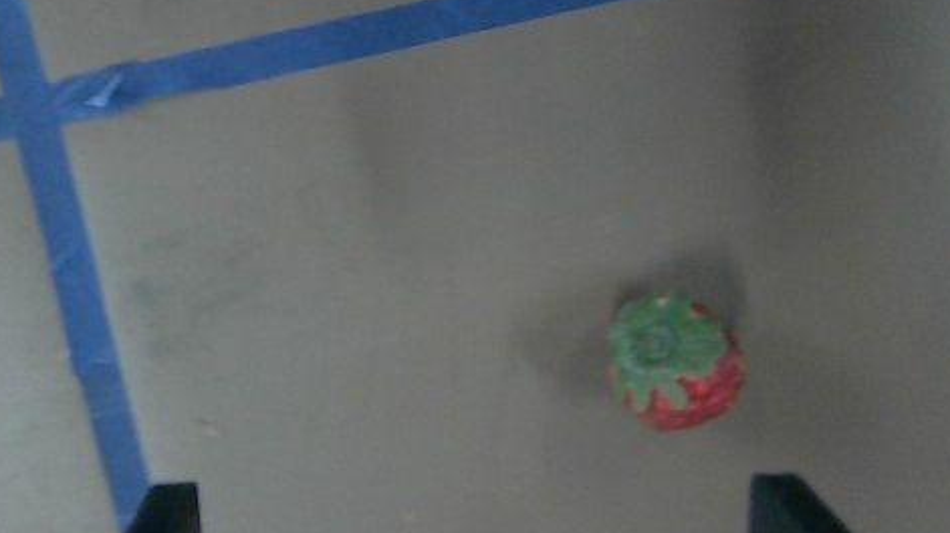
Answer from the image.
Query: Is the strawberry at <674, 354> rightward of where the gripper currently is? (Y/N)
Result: Y
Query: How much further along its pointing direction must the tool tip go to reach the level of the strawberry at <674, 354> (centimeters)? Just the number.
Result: 5.7
